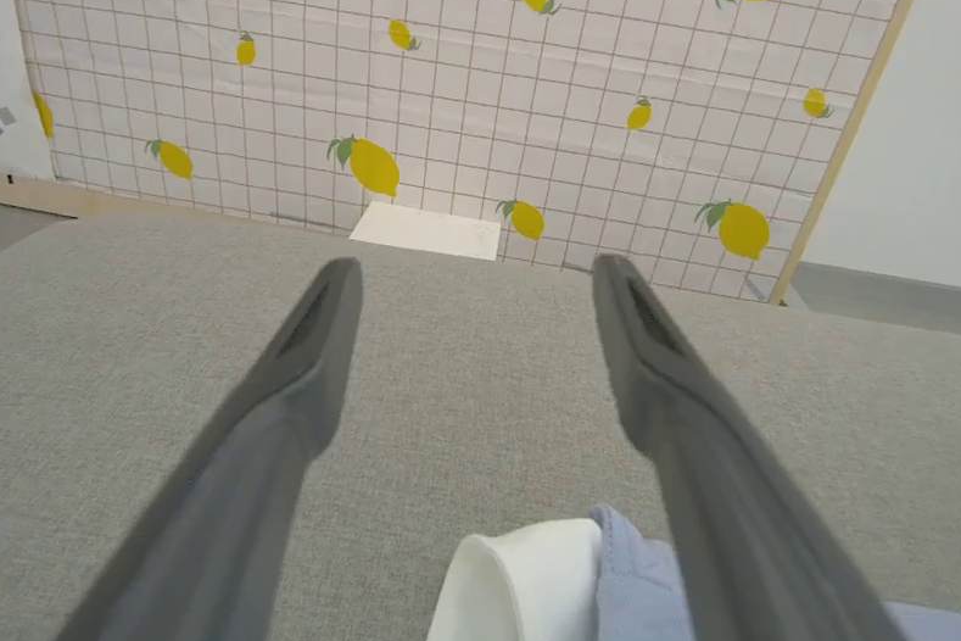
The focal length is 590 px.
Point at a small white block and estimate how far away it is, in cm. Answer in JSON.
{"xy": [395, 226], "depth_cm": 91.1}
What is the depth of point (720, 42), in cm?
78.7
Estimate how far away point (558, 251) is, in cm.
96.4
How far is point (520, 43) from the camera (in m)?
0.819
